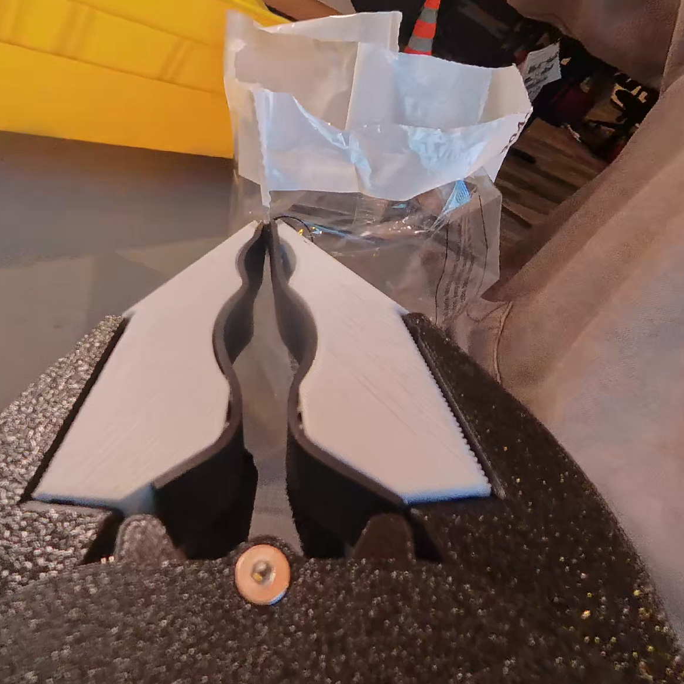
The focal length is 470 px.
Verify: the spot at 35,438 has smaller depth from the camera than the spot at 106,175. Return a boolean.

true

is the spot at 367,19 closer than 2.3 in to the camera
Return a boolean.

false

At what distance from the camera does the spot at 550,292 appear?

By my estimate, the spot at 550,292 is 12.6 in from the camera.

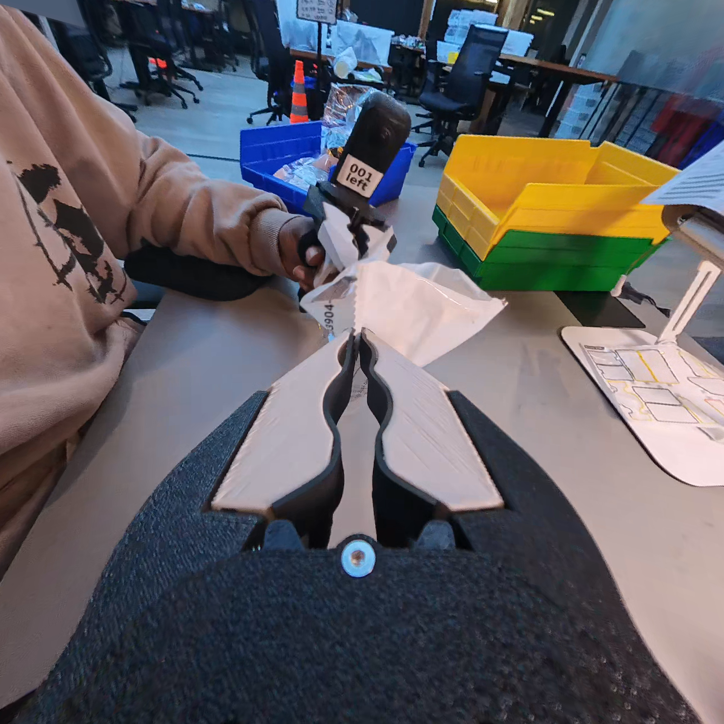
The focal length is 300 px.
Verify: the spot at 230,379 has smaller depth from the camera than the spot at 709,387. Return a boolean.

true

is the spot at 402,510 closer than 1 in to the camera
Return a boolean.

false

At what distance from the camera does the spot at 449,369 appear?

By my estimate, the spot at 449,369 is 13.9 in from the camera.

